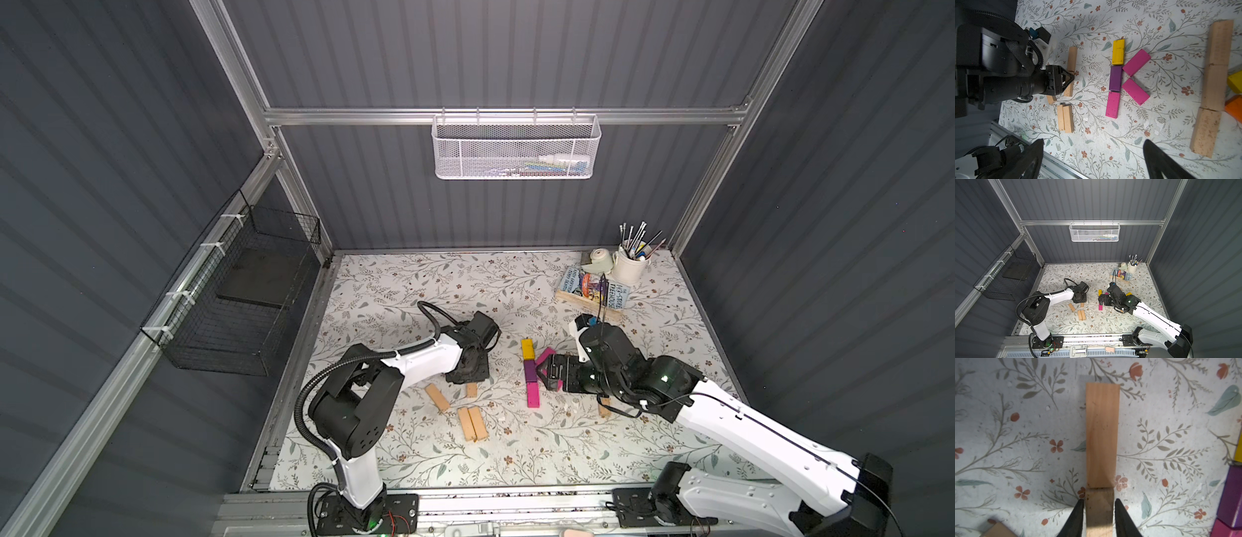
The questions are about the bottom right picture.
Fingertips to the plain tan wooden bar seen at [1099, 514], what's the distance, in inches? 0.4 inches
